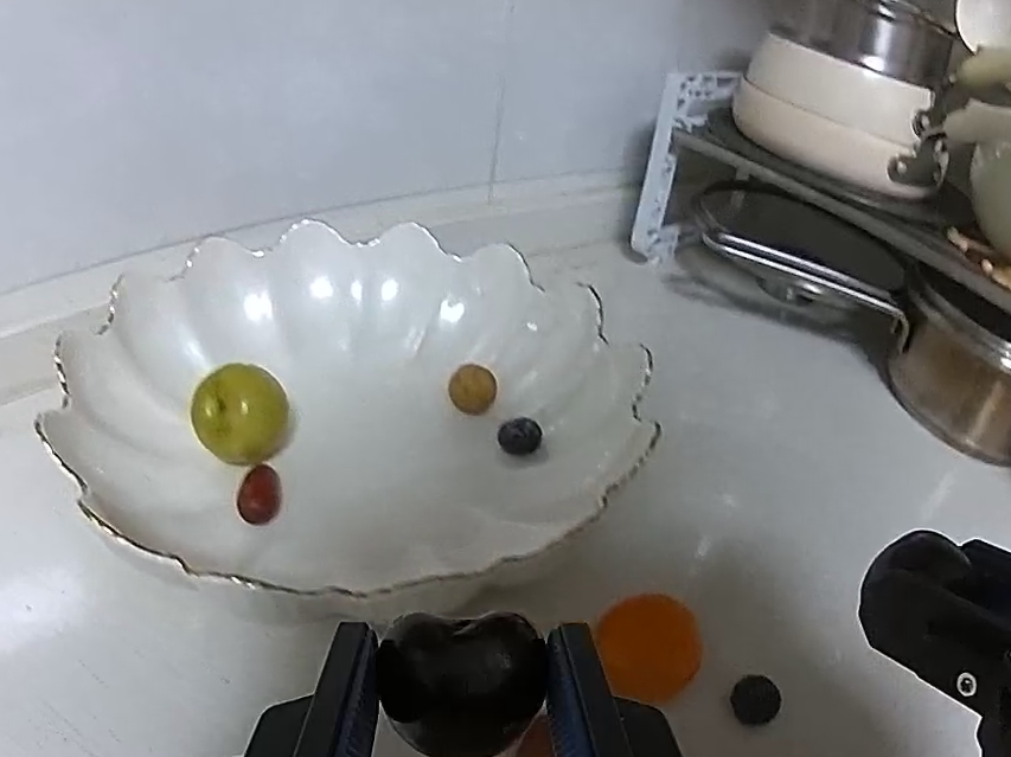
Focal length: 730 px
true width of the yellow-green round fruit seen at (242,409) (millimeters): 47
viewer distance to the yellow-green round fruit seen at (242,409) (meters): 0.328
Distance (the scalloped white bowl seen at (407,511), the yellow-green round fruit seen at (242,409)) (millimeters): 91
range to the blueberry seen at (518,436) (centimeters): 36.7
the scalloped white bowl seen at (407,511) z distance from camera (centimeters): 34.3
